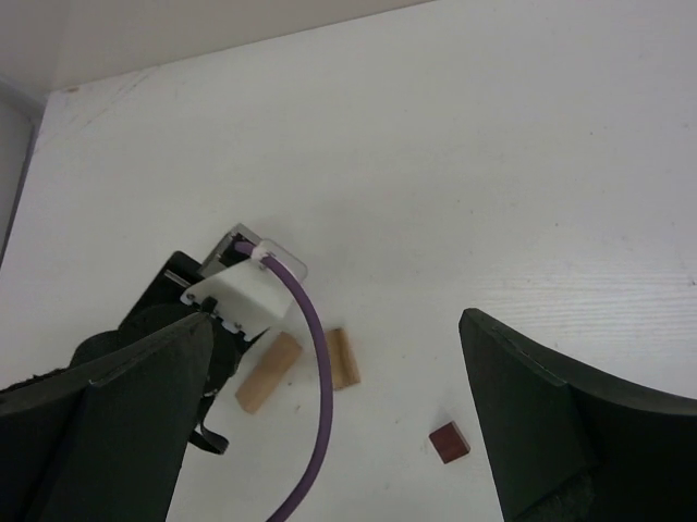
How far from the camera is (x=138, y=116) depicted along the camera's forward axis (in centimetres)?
67.5

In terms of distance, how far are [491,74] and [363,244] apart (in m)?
0.249

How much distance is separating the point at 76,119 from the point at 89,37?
0.148 metres

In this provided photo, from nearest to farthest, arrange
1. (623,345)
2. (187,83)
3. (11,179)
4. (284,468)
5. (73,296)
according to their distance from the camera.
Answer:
1. (623,345)
2. (284,468)
3. (73,296)
4. (187,83)
5. (11,179)

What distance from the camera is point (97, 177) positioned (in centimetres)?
66.6

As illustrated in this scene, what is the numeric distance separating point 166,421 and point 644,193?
459 millimetres

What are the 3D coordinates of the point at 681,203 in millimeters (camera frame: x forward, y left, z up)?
(397, -309, 56)

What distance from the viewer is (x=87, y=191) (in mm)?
664

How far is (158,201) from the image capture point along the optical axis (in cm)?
61.0

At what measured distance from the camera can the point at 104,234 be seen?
2.055 feet

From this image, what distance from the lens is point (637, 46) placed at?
45.2 cm

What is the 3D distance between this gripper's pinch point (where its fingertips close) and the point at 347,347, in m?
0.314

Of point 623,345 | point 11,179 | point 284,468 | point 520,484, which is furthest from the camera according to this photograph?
point 11,179

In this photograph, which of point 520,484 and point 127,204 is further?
point 127,204

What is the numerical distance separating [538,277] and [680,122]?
207 mm

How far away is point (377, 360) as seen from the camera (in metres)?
0.446

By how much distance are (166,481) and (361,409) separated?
343mm

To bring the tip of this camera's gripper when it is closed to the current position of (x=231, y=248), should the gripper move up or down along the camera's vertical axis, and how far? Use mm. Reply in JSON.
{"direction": "up", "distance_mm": 33}

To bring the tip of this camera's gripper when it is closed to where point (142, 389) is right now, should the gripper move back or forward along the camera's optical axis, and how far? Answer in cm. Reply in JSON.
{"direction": "back", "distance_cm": 4.9}

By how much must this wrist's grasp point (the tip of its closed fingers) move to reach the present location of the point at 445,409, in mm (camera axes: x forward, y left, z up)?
(263, -97, -120)

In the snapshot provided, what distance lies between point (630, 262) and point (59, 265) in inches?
29.01

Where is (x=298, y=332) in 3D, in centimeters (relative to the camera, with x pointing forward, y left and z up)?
(48.3, 5.8, -7.6)

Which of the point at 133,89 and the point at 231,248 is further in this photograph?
the point at 133,89

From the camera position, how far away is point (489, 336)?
11.8cm

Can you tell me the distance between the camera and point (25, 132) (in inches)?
32.42

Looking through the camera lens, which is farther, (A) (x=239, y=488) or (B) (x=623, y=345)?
(A) (x=239, y=488)

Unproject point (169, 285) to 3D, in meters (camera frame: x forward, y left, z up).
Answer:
(0.306, 0.129, -0.015)
